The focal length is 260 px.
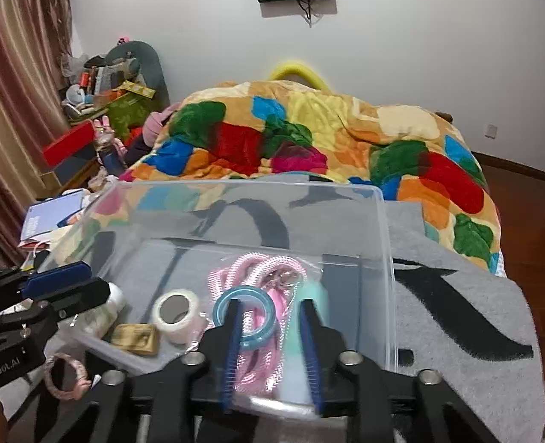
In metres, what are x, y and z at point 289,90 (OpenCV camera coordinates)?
(0.050, -0.388, 0.715)

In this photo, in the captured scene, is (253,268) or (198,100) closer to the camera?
(253,268)

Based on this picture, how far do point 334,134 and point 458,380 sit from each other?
0.650 meters

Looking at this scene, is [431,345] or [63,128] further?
[63,128]

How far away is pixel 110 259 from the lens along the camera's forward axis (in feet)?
0.769

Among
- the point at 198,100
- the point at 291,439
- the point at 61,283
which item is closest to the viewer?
the point at 291,439

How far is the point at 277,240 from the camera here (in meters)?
0.238

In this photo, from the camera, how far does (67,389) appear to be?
14.0cm

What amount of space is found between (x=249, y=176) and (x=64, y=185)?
0.887 metres

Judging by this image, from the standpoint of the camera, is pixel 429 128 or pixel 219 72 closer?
pixel 429 128

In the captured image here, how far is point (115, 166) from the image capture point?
3.116ft

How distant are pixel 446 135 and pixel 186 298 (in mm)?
702

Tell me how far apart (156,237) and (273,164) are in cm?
41.4

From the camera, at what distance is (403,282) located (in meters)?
0.200

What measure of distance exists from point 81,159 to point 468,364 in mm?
1377

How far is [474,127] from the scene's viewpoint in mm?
1250

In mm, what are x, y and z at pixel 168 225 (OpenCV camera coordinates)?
(-108, 3, 261)

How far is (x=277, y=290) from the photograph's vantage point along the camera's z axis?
0.181 m

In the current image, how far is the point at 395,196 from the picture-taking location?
450mm

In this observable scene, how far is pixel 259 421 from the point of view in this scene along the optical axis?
0.130 m

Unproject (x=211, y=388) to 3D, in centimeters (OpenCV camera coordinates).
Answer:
(-1.7, 4.6, 6.1)

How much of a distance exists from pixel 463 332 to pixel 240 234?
0.214 m

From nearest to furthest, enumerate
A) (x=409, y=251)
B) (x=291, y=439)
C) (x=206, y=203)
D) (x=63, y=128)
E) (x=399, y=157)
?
1. (x=291, y=439)
2. (x=206, y=203)
3. (x=409, y=251)
4. (x=399, y=157)
5. (x=63, y=128)
